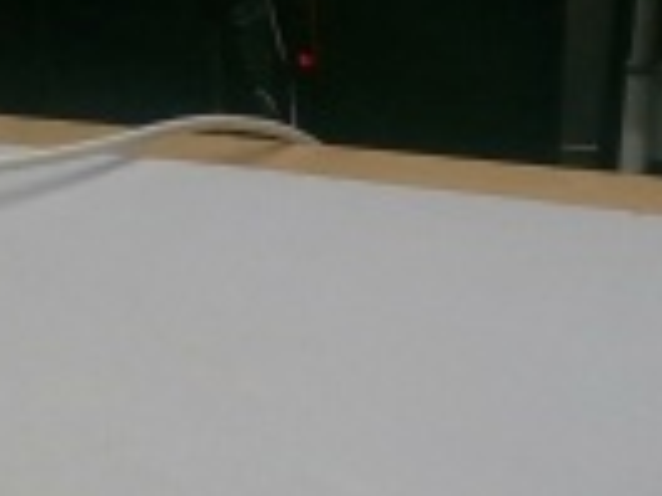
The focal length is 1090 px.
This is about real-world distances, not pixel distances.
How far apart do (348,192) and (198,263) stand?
0.091 metres

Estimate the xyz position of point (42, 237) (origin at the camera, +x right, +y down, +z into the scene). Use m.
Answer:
(-0.121, -0.004, 0.454)

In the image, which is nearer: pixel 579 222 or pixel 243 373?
pixel 243 373

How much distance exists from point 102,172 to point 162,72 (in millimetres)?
1288

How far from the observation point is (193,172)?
523mm

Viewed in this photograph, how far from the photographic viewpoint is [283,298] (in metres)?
0.387

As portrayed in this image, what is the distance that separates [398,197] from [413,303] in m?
0.104

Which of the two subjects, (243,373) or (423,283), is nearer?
(243,373)

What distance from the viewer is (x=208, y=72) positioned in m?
1.876

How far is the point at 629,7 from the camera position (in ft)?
5.758

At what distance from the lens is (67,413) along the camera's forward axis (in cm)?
32.0

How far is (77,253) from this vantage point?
436mm

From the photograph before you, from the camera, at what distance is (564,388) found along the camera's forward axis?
321mm

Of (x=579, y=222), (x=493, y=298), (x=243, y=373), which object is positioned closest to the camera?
(x=243, y=373)

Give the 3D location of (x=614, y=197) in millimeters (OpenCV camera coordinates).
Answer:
(125, -21, 495)

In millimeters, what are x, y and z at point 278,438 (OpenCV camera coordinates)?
(-15, 54, 301)

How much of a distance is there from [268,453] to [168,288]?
120mm

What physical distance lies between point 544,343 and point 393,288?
0.209 feet

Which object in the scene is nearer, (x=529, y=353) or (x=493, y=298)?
(x=529, y=353)

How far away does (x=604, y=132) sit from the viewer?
75.37 inches

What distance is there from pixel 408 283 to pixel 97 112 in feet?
4.789

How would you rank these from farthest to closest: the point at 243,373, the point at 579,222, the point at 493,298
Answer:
1. the point at 579,222
2. the point at 493,298
3. the point at 243,373

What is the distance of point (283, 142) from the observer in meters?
0.600
